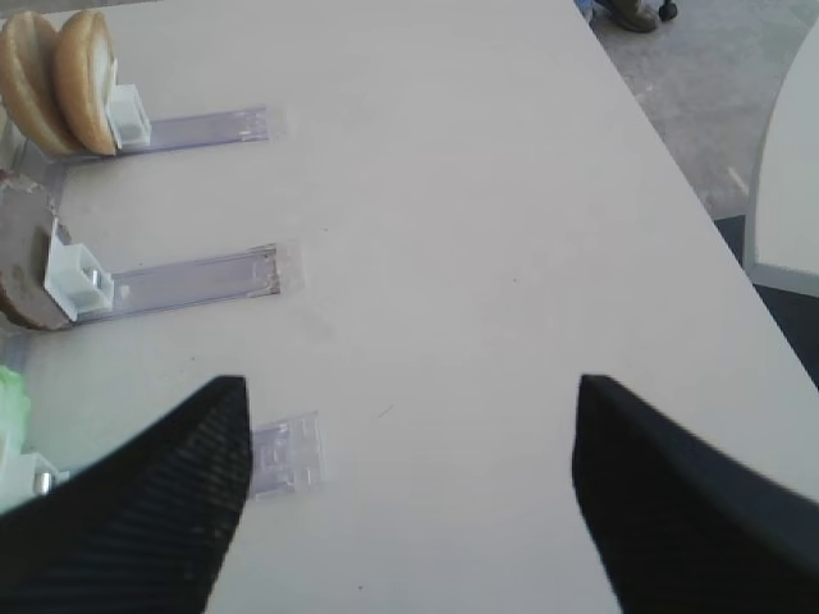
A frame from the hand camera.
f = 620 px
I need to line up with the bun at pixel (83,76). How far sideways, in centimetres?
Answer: Relative to the jaws, the side-to-side position of the bun at pixel (83,76) is 21.0 centimetres to the left.
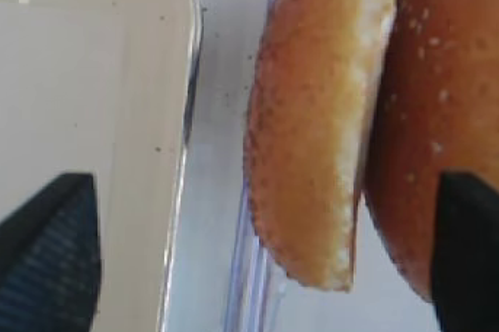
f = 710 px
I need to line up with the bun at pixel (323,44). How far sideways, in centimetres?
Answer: Relative to the jaws, the side-to-side position of the bun at pixel (323,44) is 1.1 centimetres to the right.
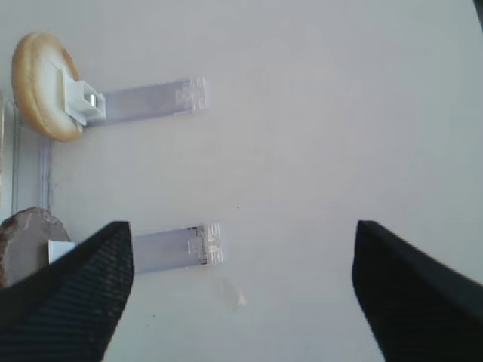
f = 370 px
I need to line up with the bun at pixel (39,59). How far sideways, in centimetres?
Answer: Relative to the jaws, the side-to-side position of the bun at pixel (39,59) is 16.0 centimetres to the left.
